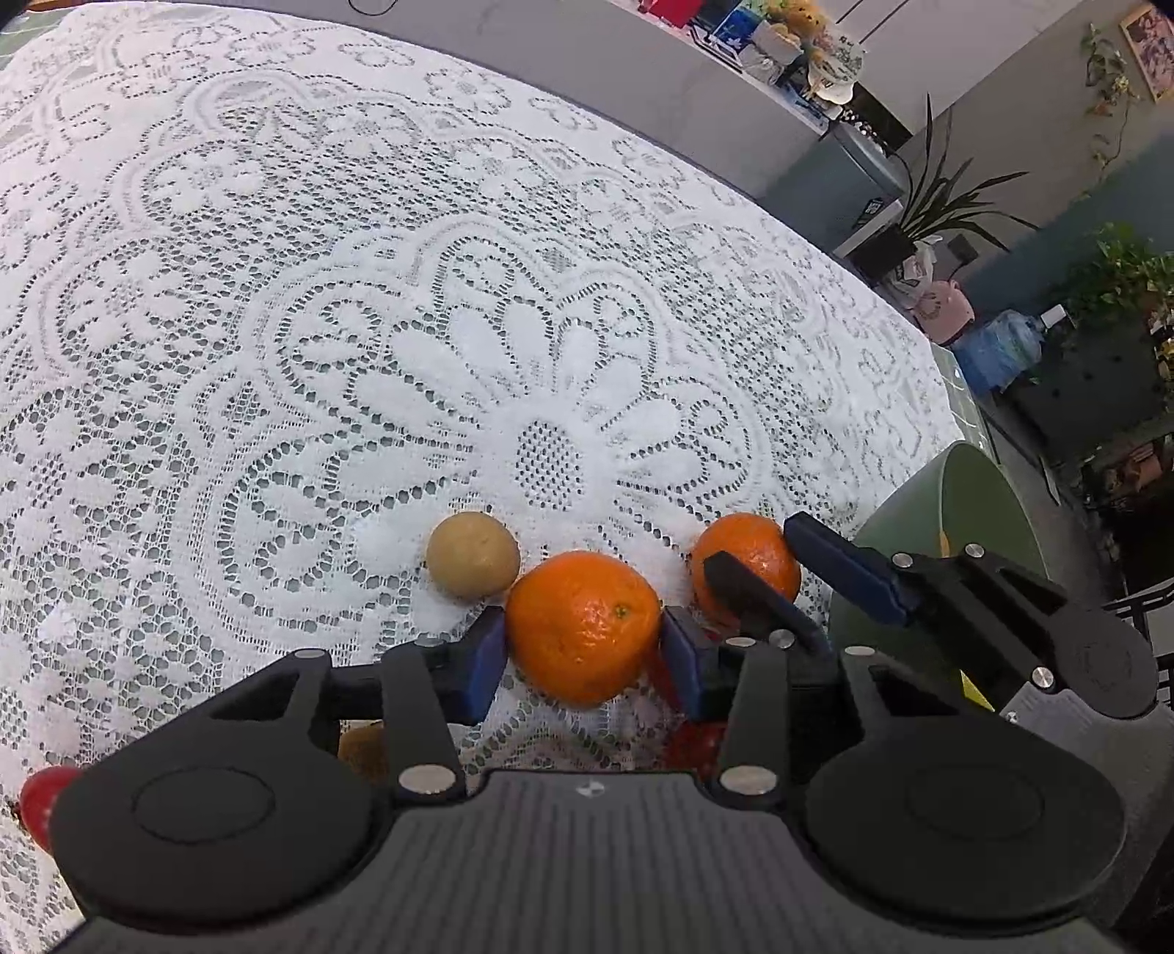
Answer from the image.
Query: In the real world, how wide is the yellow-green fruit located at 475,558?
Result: I'd say 2.6 cm.
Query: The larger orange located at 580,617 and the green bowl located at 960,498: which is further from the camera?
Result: Probably the green bowl.
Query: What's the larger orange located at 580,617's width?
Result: The larger orange located at 580,617: about 4.2 cm.
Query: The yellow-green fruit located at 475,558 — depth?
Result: Roughly 15.0 cm from the viewpoint.
